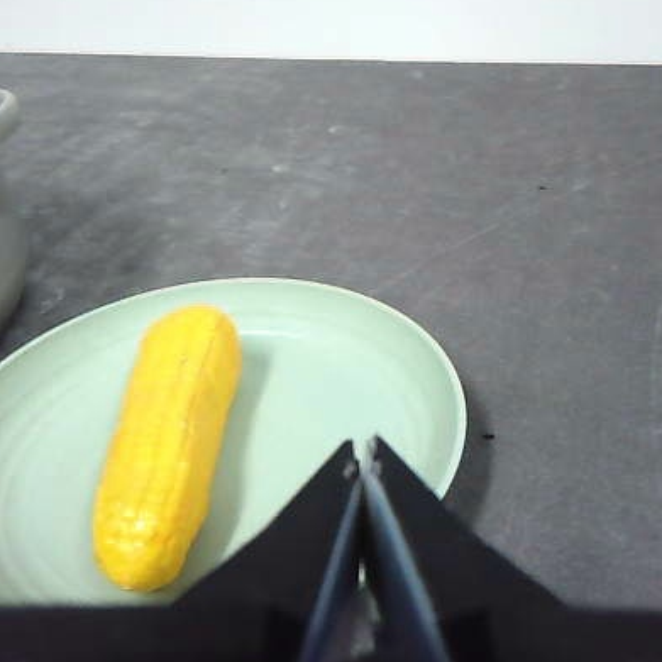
Q: Swinging the camera to the left, is the corn lost from view later or earlier than the middle of the current shot?
A: later
Q: If the camera turned away from the corn by mistake, from which edge of the view would the corn leave, right or left?
A: left
